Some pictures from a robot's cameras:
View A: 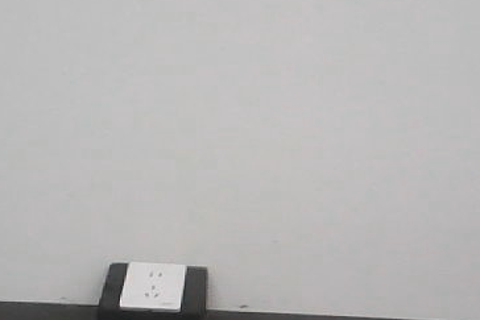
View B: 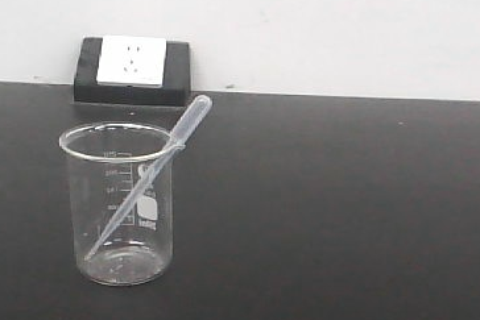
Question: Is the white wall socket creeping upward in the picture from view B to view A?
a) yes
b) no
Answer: b) no

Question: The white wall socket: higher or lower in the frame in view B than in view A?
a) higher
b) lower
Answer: a) higher

